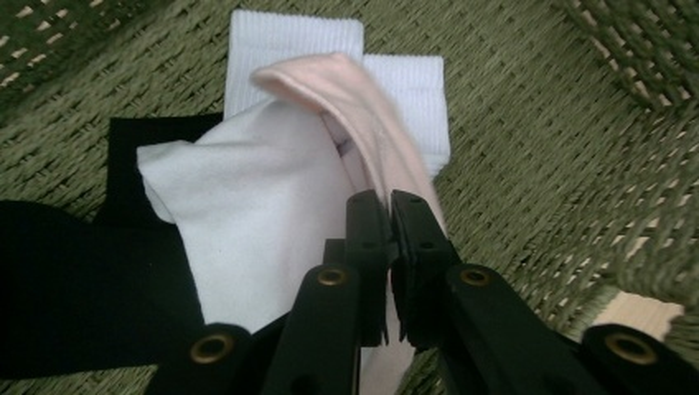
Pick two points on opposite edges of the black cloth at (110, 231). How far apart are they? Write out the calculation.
True size ≈ 10.3 cm
Edges: (110, 147), (110, 367)
Size in the image = 367 - 147 = 220 px
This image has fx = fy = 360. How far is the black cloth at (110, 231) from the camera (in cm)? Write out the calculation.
Depth = focal length * true size / size in the image = 360 * 10.3 / 220 = 16.9 cm
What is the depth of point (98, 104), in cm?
17.6
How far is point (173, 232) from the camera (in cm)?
16.1
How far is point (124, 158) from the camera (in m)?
0.165
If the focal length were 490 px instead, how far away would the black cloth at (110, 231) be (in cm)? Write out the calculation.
Depth = focal length * true size / size in the image = 490 * 10.3 / 220 = 22.9 cm
